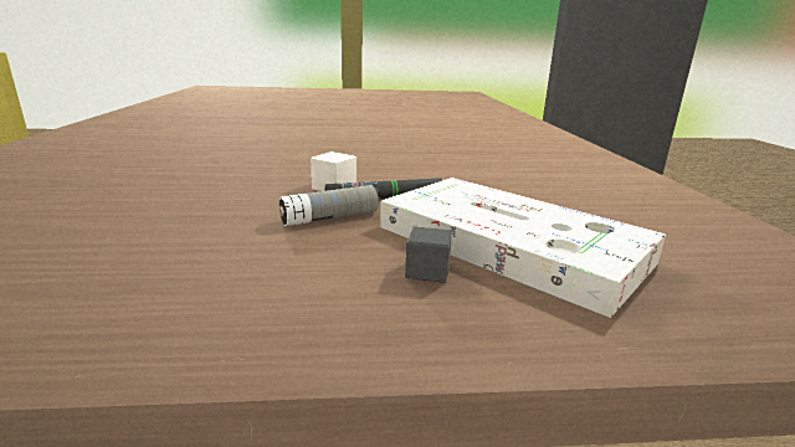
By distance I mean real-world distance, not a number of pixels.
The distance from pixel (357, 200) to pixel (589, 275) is 17.0 cm.
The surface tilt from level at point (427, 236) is 1°.
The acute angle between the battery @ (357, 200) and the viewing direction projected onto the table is 61°.
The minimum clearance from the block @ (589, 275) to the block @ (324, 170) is 7.6 cm.
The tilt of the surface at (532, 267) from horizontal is 90°.
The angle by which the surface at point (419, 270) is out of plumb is 0°.
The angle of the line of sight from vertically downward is 68°.
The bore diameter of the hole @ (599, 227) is 1.8 cm.
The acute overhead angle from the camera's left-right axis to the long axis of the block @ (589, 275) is 42°.
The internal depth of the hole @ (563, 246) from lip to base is 0.5 cm.
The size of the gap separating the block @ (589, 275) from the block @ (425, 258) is 1.2 cm.
